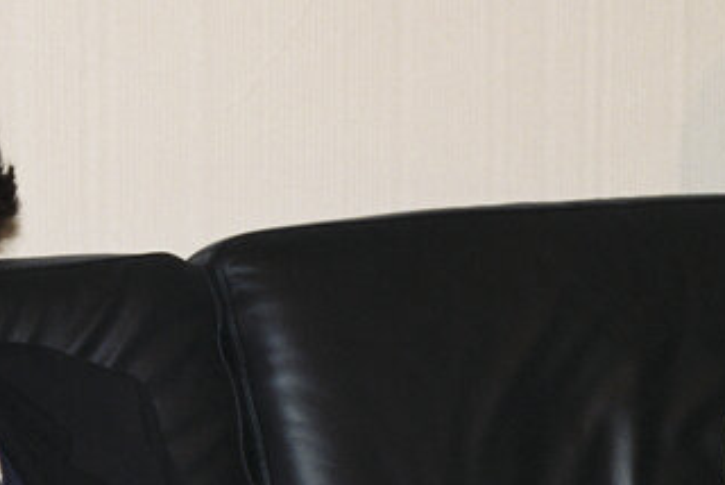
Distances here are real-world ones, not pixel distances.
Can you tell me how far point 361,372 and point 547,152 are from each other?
0.60 meters

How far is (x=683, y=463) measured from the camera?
2.84 m

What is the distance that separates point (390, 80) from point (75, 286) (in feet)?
2.03

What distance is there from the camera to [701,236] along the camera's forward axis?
9.64 ft

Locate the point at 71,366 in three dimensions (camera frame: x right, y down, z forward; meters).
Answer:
(-0.32, 0.14, 2.54)

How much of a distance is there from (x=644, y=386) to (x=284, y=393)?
47cm

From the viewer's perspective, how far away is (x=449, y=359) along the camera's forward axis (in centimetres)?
277

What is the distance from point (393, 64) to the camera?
3.07 meters

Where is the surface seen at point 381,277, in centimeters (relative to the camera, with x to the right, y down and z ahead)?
(2, 4, 278)

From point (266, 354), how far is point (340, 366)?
0.30ft

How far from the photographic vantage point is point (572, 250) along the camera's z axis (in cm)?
288

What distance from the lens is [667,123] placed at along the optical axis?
3261mm

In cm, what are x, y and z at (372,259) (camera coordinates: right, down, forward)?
(1, 2, 279)

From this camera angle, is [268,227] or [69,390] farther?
[268,227]

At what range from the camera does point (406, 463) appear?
2.72 metres

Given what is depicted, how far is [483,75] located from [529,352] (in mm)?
488

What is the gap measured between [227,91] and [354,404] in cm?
50

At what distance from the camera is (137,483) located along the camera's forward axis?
2489 millimetres

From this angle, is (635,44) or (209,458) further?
(635,44)

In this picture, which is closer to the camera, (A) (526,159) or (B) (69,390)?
(B) (69,390)

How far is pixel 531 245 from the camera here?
2.87 metres
